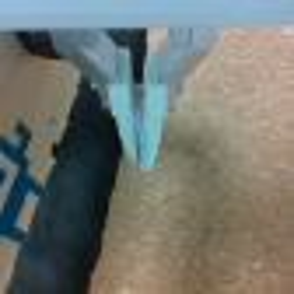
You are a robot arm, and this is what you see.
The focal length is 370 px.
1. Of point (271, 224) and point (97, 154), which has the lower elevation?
point (271, 224)
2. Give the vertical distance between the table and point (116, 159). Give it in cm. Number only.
1.7
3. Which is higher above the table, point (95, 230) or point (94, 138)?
point (94, 138)
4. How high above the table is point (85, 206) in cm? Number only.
3.5
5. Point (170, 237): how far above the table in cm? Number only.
0.0
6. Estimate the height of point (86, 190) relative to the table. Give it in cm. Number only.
3.7
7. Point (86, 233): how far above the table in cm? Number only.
3.0
